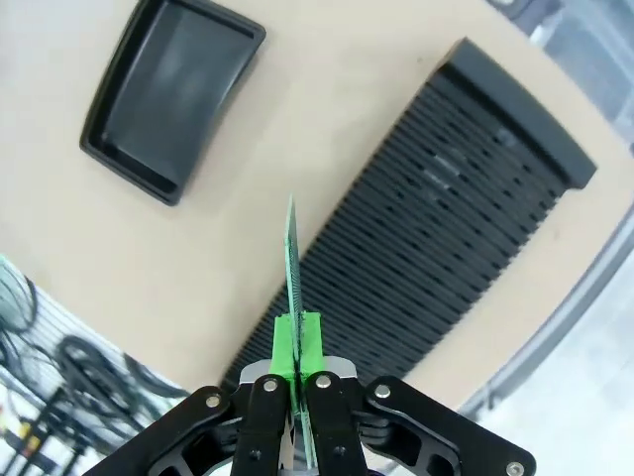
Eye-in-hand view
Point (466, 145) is 2.2 cm above the work surface.
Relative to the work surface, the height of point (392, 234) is 2.1 cm.
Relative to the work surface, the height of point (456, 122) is 2.1 cm.
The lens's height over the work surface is 34.0 cm.
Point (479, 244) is 2.2 cm above the work surface.
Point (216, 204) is 0.0 cm above the work surface.
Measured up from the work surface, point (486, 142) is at 2.3 cm.
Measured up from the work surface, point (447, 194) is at 2.2 cm.
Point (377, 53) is 0.0 cm above the work surface.
